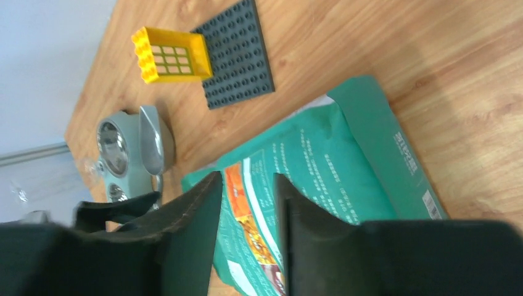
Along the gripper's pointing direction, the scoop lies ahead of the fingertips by 26.1 centimeters.
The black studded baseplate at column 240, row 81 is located 25.1 centimeters from the end effector's fingertips.
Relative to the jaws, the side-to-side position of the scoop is 19.7 centimeters to the left.
